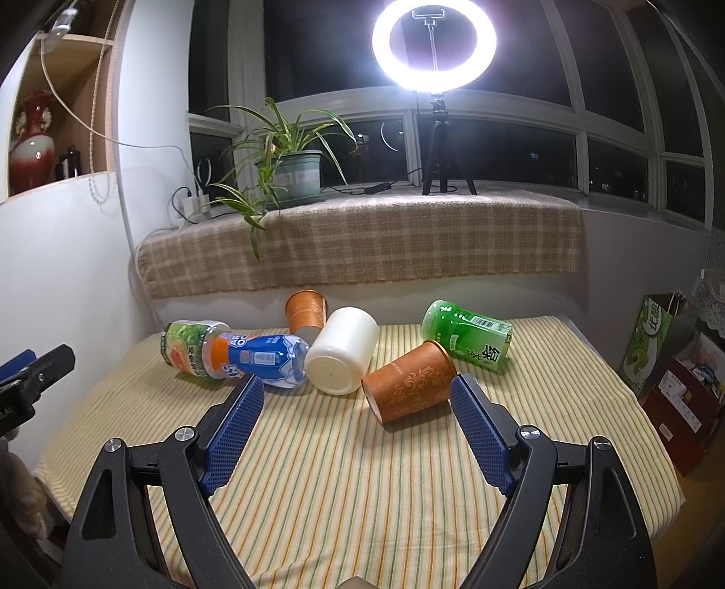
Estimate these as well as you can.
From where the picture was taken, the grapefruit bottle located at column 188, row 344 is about 0.32 meters away.
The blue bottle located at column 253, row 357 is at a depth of 0.32 meters.
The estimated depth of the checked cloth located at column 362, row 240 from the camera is 0.45 meters.
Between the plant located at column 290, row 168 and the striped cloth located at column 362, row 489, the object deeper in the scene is the plant.
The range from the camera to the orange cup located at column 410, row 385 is 0.26 meters.
